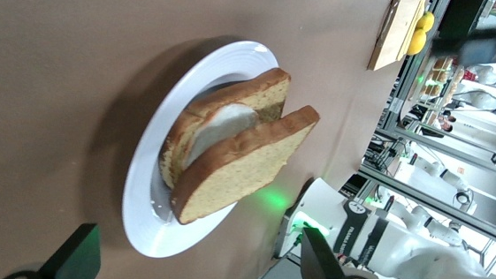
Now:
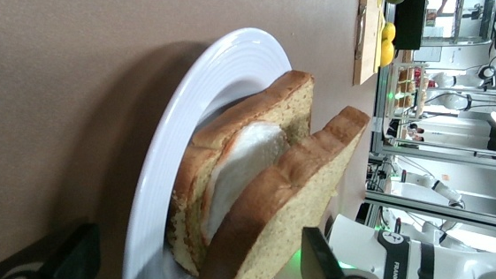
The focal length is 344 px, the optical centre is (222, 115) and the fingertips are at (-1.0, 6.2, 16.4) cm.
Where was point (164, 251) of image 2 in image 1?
[155, 172]
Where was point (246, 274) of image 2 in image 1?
[199, 197]
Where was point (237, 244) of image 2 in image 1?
[195, 178]
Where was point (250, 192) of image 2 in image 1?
[210, 151]
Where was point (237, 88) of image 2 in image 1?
[230, 77]
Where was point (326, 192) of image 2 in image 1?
[275, 160]
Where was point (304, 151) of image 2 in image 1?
[255, 133]
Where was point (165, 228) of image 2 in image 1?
[158, 158]
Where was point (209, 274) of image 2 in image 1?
[177, 191]
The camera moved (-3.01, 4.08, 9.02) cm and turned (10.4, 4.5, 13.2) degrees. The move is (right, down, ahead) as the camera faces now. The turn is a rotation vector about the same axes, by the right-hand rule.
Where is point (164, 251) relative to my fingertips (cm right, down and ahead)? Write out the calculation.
Match in image 1: (155, 172)
Lens distortion: small
With the camera's turn undone = (155, 172) rotated by (-10.4, -4.5, -13.2) degrees = (146, 258)
Shift in x = 146 - 164 = -18 px
Pixels from centre = 146 - 222 = -76 px
Depth = (focal length * move right - pixels from centre * move ahead) / shift = (344 * (-3.01) - (-76) * 9.02) / (-18) = (-1035.44 - (-685.52)) / (-18) = -349.92 / (-18) = 19.4 cm
Right of the camera = (x - centre x) * depth / focal length = (164 - 222) * 19.4 / 344 = -3.3 cm
Down from the camera = (y - centre y) * depth / focal length = (251 - 115) * 19.4 / 344 = 7.7 cm
From the fingertips = (right, down, depth) - fingertips = (-3.3, 7.7, 19.4) - (-1.0, 6.2, 16.4) = (-2.3, 1.5, 3.0) cm
Would the fingertips close on that exact spot? no
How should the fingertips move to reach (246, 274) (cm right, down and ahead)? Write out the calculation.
Match in image 1: (199, 197)
Lens distortion: small
With the camera's turn undone = (199, 197) rotated by (-10.4, -4.5, -13.2) degrees = (198, 274)
Shift in x = 198 - 246 = -48 px
Pixels from centre = 198 - 222 = -24 px
Depth = (focal length * move right - pixels from centre * move ahead) / shift = (344 * (-3.01) - (-24) * 9.02) / (-48) = (-1035.44 - (-216.48)) / (-48) = -818.96 / (-48) = 17.1 cm
Right of the camera = (x - centre x) * depth / focal length = (246 - 222) * 17.1 / 344 = 1.2 cm
Down from the camera = (y - centre y) * depth / focal length = (274 - 115) * 17.1 / 344 = 7.9 cm
From the fingertips = (right, down, depth) - fingertips = (1.2, 7.9, 17.1) - (-1.0, 6.2, 16.4) = (2.2, 1.7, 0.7) cm
Would the fingertips close on that exact spot? no
